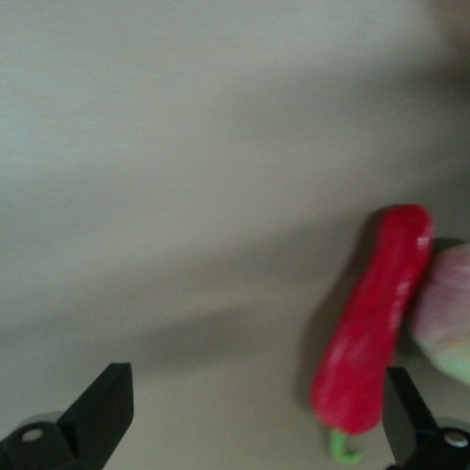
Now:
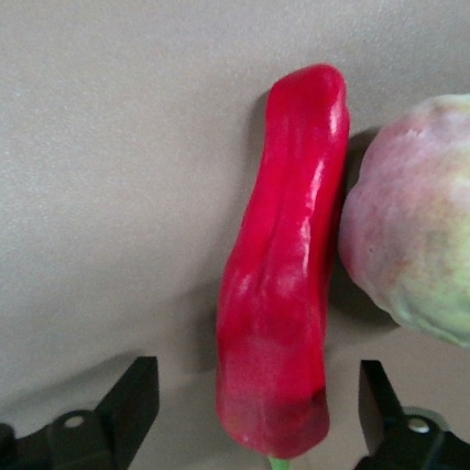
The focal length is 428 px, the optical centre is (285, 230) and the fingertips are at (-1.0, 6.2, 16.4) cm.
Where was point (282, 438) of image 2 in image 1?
[356, 421]
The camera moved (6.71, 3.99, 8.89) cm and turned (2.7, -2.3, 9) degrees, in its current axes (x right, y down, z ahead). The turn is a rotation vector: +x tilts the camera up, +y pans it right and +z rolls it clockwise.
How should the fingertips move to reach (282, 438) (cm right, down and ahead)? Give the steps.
Same point in image 1: (356, 421)
Lens distortion: small
Corrected for the turn = (356, 421) rotated by (-2.7, 2.3, -9) degrees = (407, 432)
Shift in x = 407 - 282 = 125 px
Pixels from centre = 407 - 285 = 122 px
Depth = (focal length * move right - pixels from centre * move ahead) / shift = (428 * 6.71 - 122 * 8.89) / 125 = (2871.88 - 1084.58) / 125 = 1787.3 / 125 = 14.3 cm
Right of the camera = (x - centre x) * depth / focal length = (282 - 285) * 14.3 / 428 = -0.1 cm
Down from the camera = (y - centre y) * depth / focal length = (438 - 230) * 14.3 / 428 = 6.9 cm
Offset = (right, down, depth) - fingertips = (-0.1, 6.9, 14.3) - (-1.0, 6.2, 16.4) = (0.9, 0.7, -2.1) cm
Between the fingers? yes
